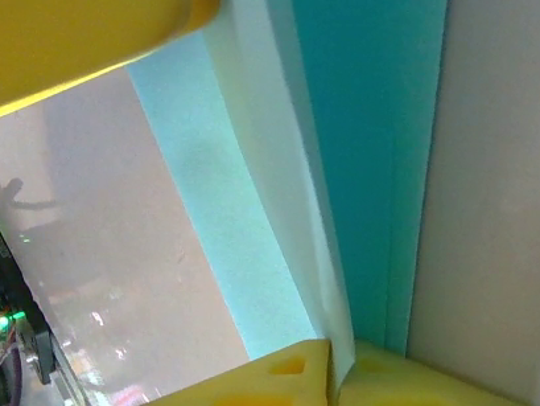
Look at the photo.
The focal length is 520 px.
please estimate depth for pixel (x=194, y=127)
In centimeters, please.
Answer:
11.3 cm
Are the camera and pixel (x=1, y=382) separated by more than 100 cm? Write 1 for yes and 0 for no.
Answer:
0
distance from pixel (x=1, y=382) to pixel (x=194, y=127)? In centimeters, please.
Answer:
79.6 cm
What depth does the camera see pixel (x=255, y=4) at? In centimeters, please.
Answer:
6.8 cm
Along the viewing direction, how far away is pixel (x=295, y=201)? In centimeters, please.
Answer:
8.7 cm
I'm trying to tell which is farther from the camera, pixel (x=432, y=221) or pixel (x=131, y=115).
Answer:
Pixel (x=131, y=115)
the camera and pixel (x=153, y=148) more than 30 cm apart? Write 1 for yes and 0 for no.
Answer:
0
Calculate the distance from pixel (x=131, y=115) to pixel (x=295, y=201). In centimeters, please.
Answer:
7.7 cm
